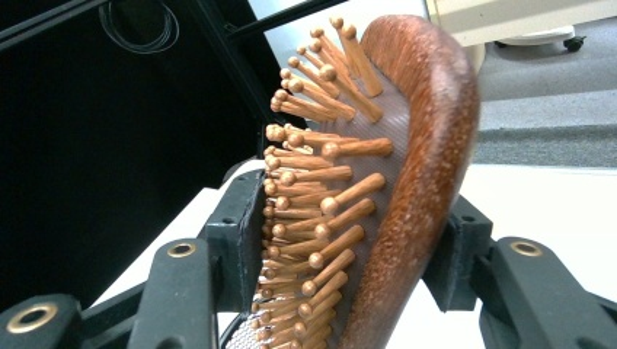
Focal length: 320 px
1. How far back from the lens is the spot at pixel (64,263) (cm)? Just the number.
108.6
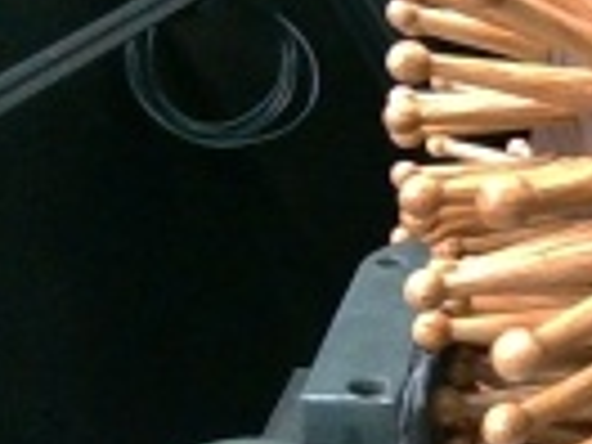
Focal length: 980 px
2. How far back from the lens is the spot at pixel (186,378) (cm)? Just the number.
143.5
